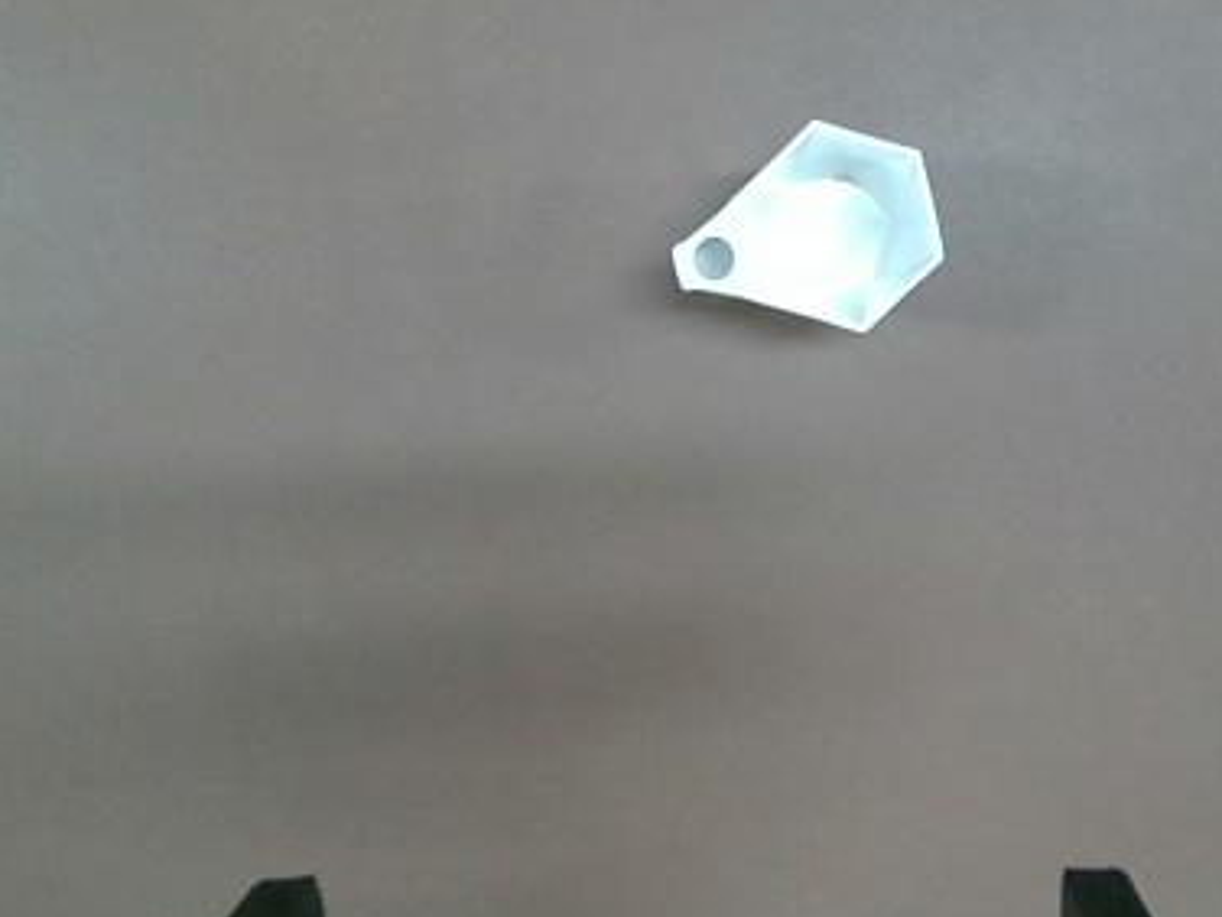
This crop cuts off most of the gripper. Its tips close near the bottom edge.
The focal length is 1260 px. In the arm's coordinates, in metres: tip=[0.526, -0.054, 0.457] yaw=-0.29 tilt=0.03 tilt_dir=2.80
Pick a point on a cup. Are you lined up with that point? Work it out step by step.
Cup: pixel (820, 242)
Going straight down, the gripper lands at: (774, 450)
Error right in the image ≈ 0.023 m
Error up in the image ≈ 0.100 m
Image right, in the arm's axes = (cos(yaw), sin(yaw)) = (cos(-0.29), sin(-0.29)) = (0.958, -0.286)
Image up, in the arm's axes = (-sin(yaw), cos(yaw)) = (0.286, 0.958)
Move = error right × image right + error up × image up = 0.023 × (0.958, -0.286) + 0.100 × (0.286, 0.958) = (0.051, 0.089) m
Target = tip + move = (0.526, -0.054) + (0.051, 0.089) = (0.577, 0.035) m
Length of the move = √(0.051² + 0.089²) = 0.103 m
Lined up (within 0.02 m)? 0.103 ≥ 0.02, so no
